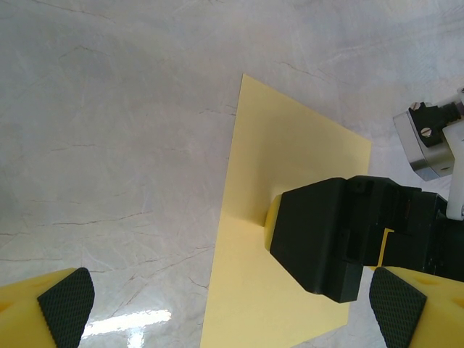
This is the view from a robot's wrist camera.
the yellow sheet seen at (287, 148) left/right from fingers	4 centimetres to the right.
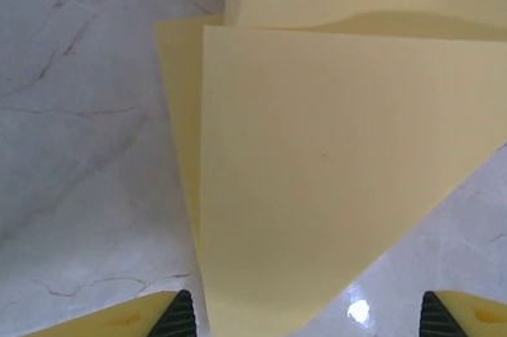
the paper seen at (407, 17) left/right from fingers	3 centimetres to the right.
